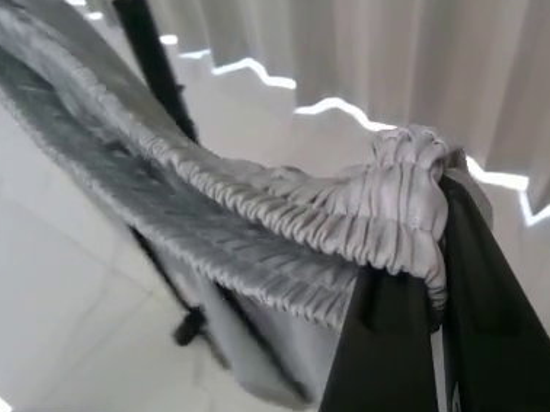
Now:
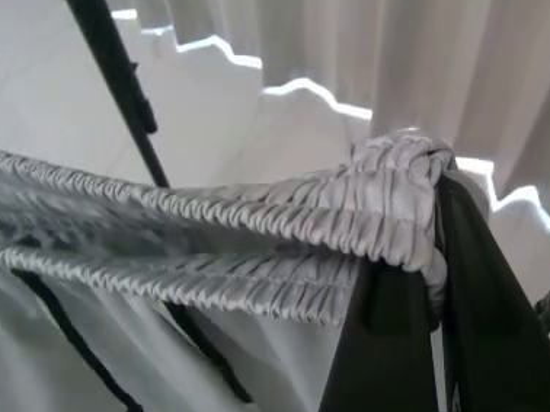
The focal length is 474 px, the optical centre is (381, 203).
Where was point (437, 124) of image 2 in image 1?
[468, 137]
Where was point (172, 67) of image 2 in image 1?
[210, 90]
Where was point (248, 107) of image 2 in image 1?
[281, 127]
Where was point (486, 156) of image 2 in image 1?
[520, 170]
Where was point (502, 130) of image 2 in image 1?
[537, 143]
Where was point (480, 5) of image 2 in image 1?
[513, 20]
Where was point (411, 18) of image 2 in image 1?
[443, 35]
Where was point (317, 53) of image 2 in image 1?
[349, 69]
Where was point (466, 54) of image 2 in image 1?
[499, 70]
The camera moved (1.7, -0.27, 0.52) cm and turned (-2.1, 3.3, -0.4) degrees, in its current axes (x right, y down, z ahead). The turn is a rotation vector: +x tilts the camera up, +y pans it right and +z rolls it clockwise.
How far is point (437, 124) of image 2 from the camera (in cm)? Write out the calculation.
Match in image 1: (468, 137)
Lens distortion: small
Corrected for the turn = (468, 137) rotated by (2.1, -3.3, 0.4) degrees = (441, 120)
Disparity in x = 441 - 437 = 4 px, too small to triangulate
Depth by eye ≈ 142.9 cm
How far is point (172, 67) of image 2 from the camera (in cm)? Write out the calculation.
Match in image 1: (210, 90)
Lens distortion: small
Corrected for the turn = (210, 90) rotated by (2.1, -3.3, 0.4) degrees = (178, 67)
Disparity in x = 178 - 172 = 6 px, too small to triangulate
Depth by eye ≈ 163.4 cm
